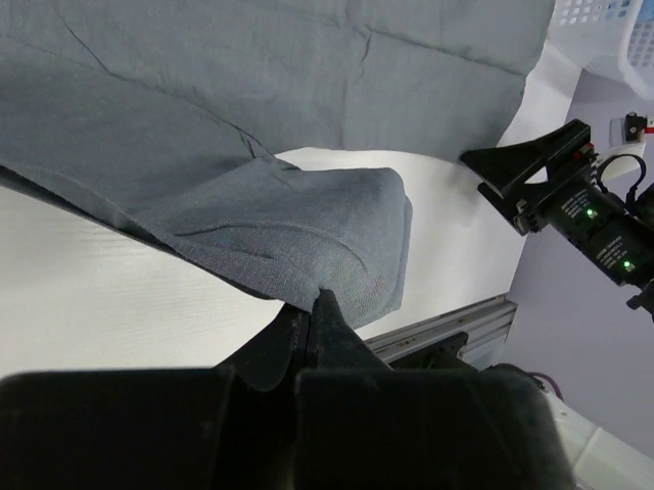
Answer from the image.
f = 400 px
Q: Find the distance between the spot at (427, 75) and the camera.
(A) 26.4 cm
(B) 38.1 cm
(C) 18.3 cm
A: (B)
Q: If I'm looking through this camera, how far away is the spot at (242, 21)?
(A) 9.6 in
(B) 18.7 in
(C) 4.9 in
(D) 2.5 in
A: (A)
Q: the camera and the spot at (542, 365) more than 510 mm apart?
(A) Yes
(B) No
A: (A)
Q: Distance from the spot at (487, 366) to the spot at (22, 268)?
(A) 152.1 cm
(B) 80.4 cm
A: (B)
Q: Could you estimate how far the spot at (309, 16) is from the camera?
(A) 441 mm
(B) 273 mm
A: (B)
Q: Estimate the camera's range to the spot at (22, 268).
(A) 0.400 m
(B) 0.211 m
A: (B)
